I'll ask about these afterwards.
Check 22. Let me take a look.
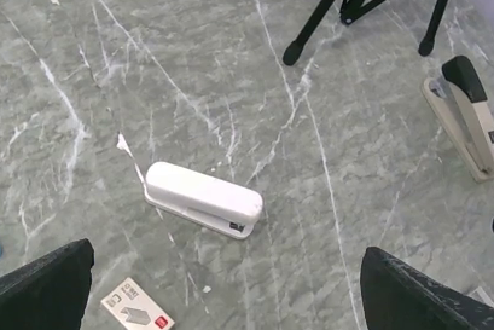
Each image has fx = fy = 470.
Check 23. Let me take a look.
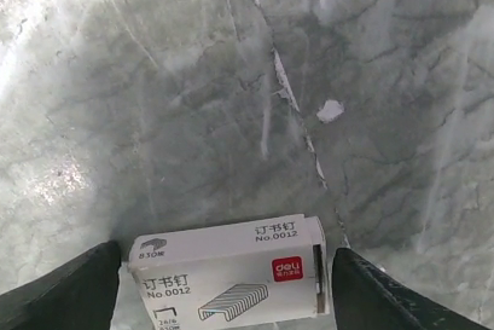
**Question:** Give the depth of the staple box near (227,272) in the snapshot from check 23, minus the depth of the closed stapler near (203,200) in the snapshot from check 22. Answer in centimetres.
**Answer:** -26.7 cm.

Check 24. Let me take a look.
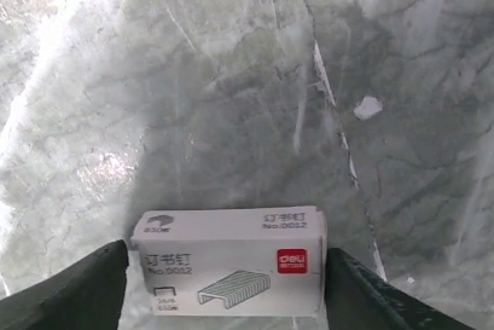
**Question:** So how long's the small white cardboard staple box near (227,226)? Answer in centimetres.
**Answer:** 5.3 cm.

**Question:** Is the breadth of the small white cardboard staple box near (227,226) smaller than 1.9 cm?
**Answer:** No.

